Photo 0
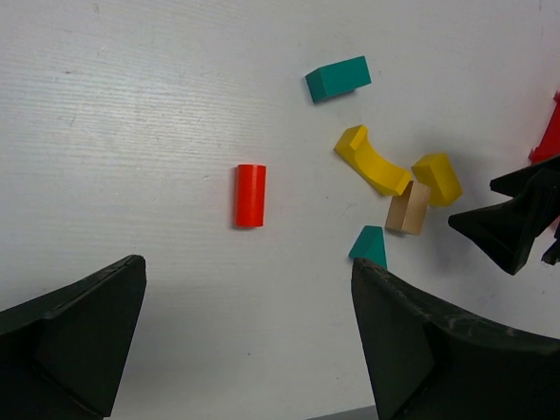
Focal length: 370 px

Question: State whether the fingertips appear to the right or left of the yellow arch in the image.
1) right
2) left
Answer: 2) left

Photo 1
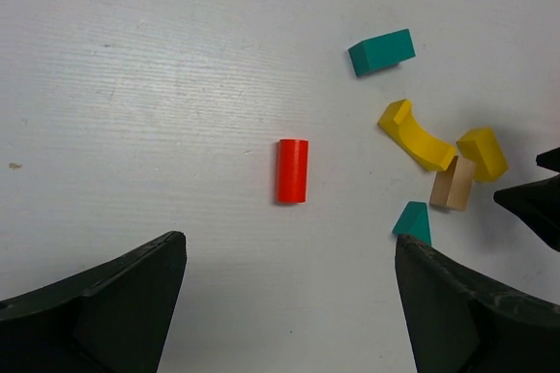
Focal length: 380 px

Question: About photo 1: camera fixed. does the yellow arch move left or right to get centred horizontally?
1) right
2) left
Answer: 2) left

